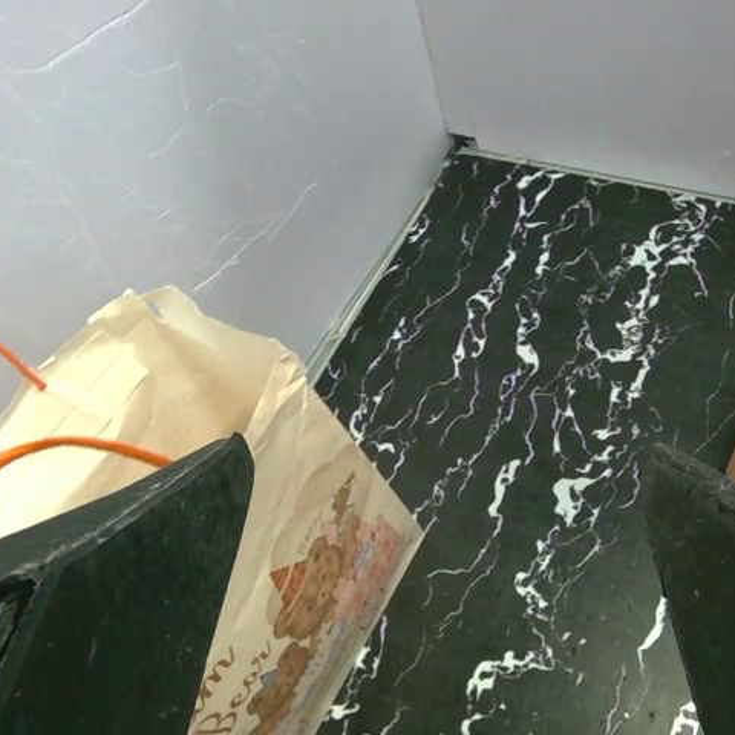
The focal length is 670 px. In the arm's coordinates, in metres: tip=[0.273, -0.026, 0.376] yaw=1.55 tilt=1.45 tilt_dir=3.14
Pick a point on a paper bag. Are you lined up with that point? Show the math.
Paper bag: at (164, 382)
Spot straight below the gripper: (540, 689)
Error right in the picture ≈ -0.203 m
Error up in the picture ≈ 0.145 m
Picture right, in the arm's axes = (cos(yaw), sin(yaw)) = (cos(1.55), sin(1.55)) = (0.021, 1.000)
Picture up, in the arm's axes = (-sin(yaw), cos(yaw)) = (-1.000, 0.021)
Move = error right * picture right + error up * picture up = -0.203 * (0.021, 1.000) + 0.145 * (-1.000, 0.021) = (-0.149, -0.200) m
New position = tip + move = (0.273, -0.026) + (-0.149, -0.200) = (0.124, -0.226) m
Distance to move = sqrt((-0.149)^2 + (-0.200)^2) = 0.249 m
Lined up (within 0.02 m)? 0.249 >= 0.02, so no
